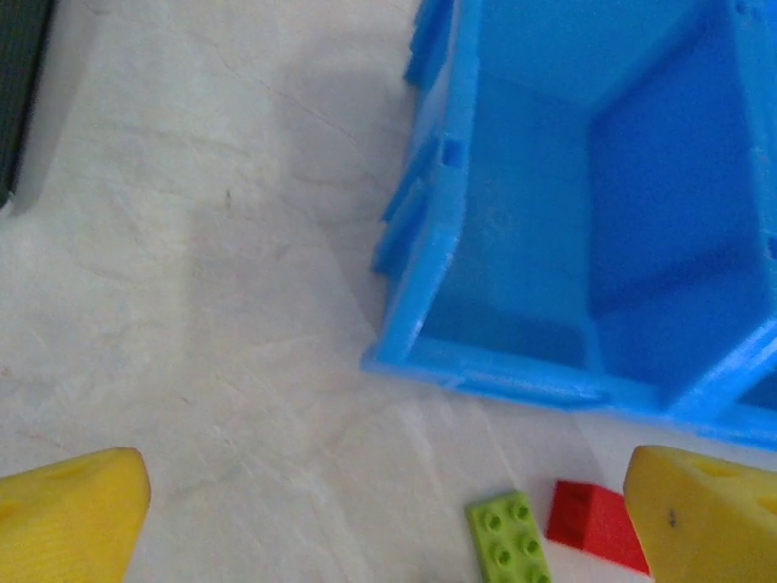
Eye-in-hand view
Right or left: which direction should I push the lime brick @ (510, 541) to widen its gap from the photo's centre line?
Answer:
Right
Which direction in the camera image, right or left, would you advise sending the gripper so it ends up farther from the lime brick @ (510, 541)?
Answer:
Left
